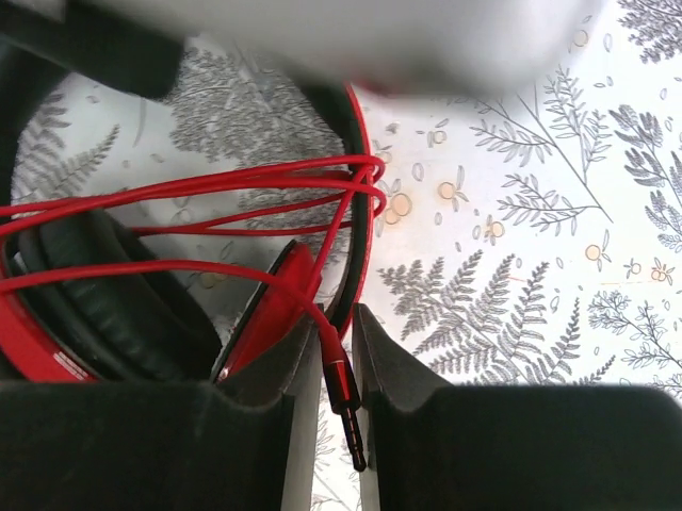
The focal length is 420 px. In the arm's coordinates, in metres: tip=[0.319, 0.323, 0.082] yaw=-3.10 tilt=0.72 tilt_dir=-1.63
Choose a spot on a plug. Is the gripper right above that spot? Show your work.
Plug: pixel (348, 421)
Spot straight below the gripper: (328, 278)
Gap right in the image ≈ 0.001 m
Gap up in the image ≈ -0.023 m
Image right, in the arm's axes = (cos(yaw), sin(yaw)) = (cos(-3.10), sin(-3.10)) = (-0.999, -0.042)
Image up, in the arm's axes = (-sin(yaw), cos(yaw)) = (0.042, -0.999)
Move = gap right × image right + gap up × image up = 0.001 × (-0.999, -0.042) + (-0.023) × (0.042, -0.999) = (-0.002, 0.023) m
New position = tip + move = (0.319, 0.323) + (-0.002, 0.023) = (0.317, 0.346) m
Distance to move = √((-0.002)² + 0.023²) = 0.023 m
Lined up (within 0.02 m)? 0.023 ≥ 0.02, so no
